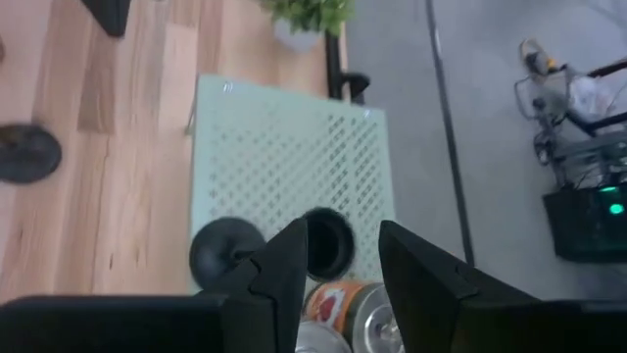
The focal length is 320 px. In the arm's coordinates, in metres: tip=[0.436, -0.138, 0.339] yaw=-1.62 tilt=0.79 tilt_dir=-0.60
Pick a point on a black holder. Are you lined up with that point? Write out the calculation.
Black holder: pixel (227, 249)
Spot straight below the gripper: (224, 257)
Gap right in the image: about 0.003 m
Gap up in the image: about 0.006 m
Image right, in the arm's axes = (cos(yaw), sin(yaw)) = (cos(-1.62), sin(-1.62)) = (-0.049, -0.999)
Image up, in the arm's axes = (-sin(yaw), cos(yaw)) = (0.999, -0.049)
Move = gap right * image right + gap up * image up = 0.003 * (-0.049, -0.999) + 0.006 * (0.999, -0.049) = (0.006, -0.003) m
Goal = tip + move = (0.436, -0.138) + (0.006, -0.003) = (0.442, -0.141) m
Distance to move = sqrt(0.006^2 + (-0.003)^2) = 0.007 m
Lined up (within 0.02 m)? 0.007 < 0.02, so yes
